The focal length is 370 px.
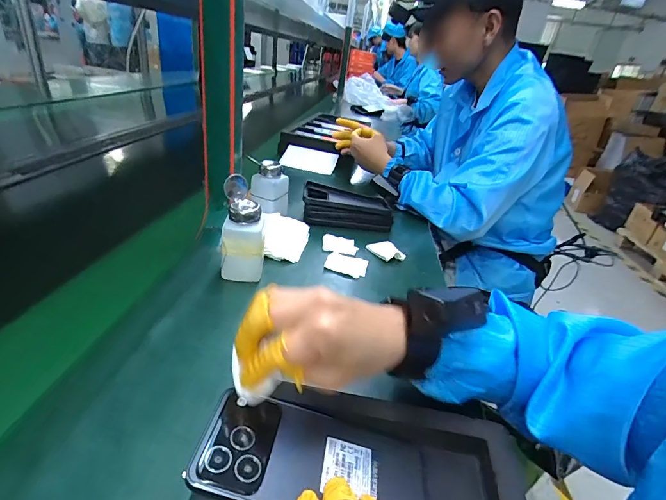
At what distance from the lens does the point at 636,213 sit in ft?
6.624

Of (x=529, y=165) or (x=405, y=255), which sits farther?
(x=529, y=165)

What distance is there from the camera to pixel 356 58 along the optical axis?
2.312 meters

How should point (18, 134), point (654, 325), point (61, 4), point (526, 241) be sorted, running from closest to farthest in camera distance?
point (526, 241) → point (18, 134) → point (61, 4) → point (654, 325)

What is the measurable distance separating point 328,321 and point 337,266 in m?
0.295

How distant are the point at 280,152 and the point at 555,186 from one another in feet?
2.257

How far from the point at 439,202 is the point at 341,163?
1.163ft

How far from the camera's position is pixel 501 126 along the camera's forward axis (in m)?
0.694

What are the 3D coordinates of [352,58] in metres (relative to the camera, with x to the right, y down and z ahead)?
(0.126, -1.240, 2.364)

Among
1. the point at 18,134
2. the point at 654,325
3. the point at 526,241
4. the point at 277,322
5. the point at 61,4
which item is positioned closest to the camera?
the point at 277,322

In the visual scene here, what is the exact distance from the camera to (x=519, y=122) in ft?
2.245

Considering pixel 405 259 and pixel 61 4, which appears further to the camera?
pixel 61 4

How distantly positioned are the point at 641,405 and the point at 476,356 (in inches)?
4.18

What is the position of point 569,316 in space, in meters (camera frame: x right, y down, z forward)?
(0.212, 0.060, 0.327)

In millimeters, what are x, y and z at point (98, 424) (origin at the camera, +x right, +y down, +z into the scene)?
(-190, 141, 295)

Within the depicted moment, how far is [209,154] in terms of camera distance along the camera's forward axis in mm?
538

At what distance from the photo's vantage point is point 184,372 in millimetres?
351

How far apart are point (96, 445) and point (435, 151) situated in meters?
0.981

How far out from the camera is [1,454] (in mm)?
260

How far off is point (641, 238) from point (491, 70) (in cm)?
180.1

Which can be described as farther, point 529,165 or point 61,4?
point 61,4

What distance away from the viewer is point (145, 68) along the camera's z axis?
6.696ft

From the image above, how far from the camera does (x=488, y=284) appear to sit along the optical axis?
888 millimetres
